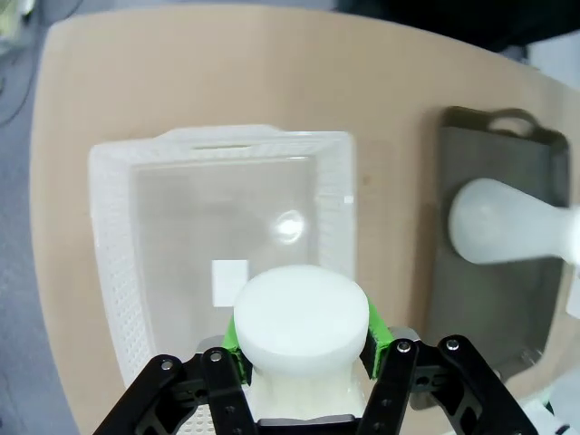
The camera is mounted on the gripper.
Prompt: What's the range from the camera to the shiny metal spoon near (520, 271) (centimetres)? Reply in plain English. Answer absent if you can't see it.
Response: absent

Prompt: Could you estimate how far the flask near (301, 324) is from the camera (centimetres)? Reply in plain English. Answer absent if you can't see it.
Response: 11.3 centimetres or so.

